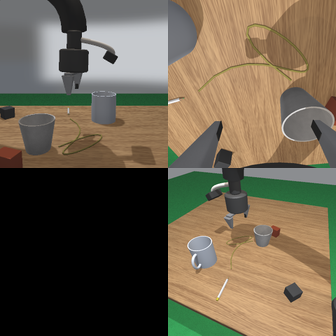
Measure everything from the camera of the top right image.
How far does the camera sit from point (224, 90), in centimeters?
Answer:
around 26.0 centimeters
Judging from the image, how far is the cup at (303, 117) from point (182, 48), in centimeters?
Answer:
around 26.2 centimeters
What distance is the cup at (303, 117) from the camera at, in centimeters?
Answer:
around 25.8 centimeters
